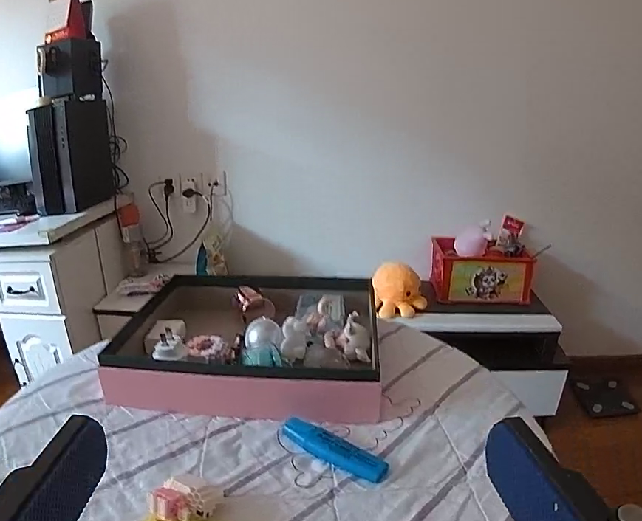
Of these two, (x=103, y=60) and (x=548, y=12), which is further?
(x=103, y=60)

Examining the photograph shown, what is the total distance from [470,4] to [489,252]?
34.39 inches

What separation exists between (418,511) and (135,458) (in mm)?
242

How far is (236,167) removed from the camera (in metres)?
1.567

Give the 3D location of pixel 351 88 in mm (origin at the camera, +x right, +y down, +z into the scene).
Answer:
(107, -583, 1471)

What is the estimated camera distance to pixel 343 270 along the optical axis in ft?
5.420

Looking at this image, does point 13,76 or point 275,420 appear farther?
point 13,76

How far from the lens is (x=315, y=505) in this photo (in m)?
0.309

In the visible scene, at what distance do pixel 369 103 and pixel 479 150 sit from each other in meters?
0.416

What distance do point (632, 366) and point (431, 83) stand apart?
4.958ft

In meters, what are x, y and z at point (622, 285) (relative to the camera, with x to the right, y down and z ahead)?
(1.259, 0.079, 1.597)

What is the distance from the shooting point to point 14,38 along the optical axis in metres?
1.443

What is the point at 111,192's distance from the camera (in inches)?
59.70

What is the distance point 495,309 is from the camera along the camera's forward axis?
54.37 inches

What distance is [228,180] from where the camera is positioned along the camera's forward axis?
1581 millimetres

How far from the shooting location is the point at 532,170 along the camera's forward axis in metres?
1.503

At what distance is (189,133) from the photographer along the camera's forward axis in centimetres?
153.8

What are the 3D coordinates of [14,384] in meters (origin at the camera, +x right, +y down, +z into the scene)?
(-1.305, 0.514, 1.572)

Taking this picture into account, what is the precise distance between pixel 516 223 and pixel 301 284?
1170 mm

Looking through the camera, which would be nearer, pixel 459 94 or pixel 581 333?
pixel 459 94

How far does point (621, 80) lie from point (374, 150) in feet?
3.424

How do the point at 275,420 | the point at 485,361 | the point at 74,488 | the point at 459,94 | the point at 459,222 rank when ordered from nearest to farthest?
the point at 74,488, the point at 275,420, the point at 485,361, the point at 459,94, the point at 459,222

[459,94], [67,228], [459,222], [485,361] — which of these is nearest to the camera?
[67,228]
